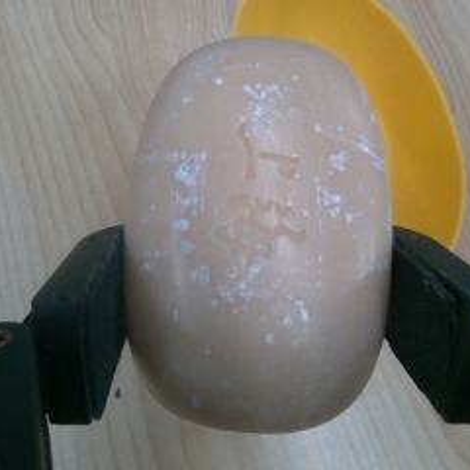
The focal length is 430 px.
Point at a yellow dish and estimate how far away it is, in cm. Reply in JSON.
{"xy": [349, 26], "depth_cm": 16.5}
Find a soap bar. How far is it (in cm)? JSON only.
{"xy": [257, 224], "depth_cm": 7.2}
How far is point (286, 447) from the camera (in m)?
0.172
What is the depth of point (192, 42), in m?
0.220
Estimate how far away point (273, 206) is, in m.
0.073
